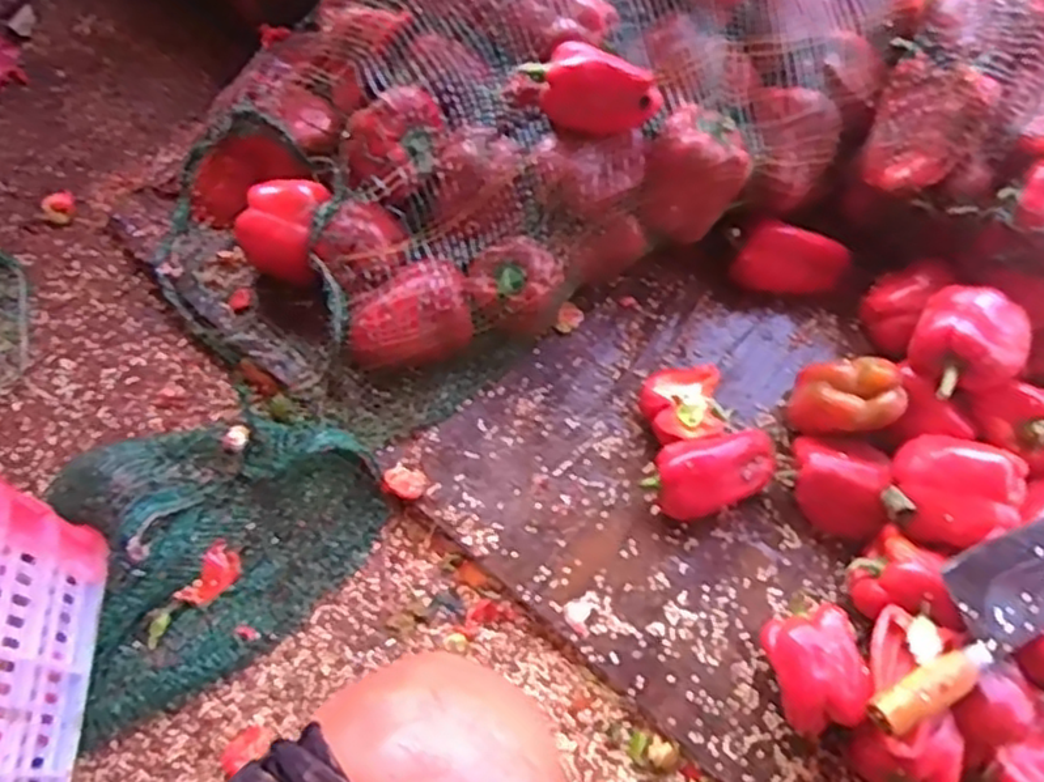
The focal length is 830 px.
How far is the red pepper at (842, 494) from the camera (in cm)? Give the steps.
Edges: (841, 438), (841, 539)
Actual size ≈ 9.4 cm
Size in pixels = 539 − 438 = 101 px
Depth = focal length × actual size / size in pixels = 830 × 9.4 / 101 = 77.2 cm
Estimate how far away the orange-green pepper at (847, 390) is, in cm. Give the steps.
Edges: (786, 409), (907, 395)
Actual size ≈ 11.5 cm
Size in pixels = √((907 − 786)² + (409 − 395)²) = 122 px
Depth = focal length × actual size / size in pixels = 830 × 11.5 / 122 = 78.2 cm
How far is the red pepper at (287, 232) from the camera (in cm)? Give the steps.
Edges: (292, 179), (292, 284)
Actual size ≈ 10.7 cm
Size in pixels = 284 − 179 = 105 px
Depth = focal length × actual size / size in pixels = 830 × 10.7 / 105 = 84.6 cm
